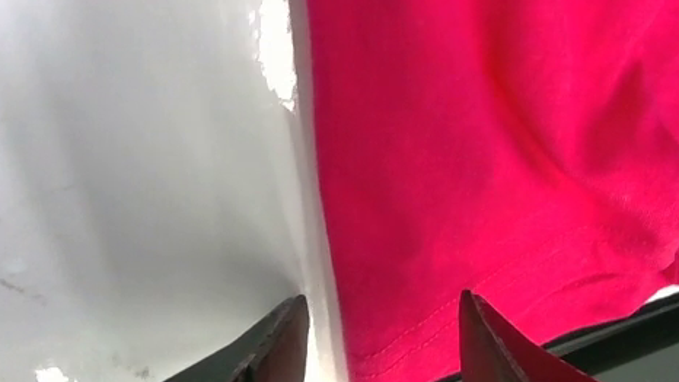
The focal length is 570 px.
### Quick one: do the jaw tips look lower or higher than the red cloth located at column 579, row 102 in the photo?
lower

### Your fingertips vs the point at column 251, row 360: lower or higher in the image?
higher

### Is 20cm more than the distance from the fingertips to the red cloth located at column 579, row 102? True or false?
true

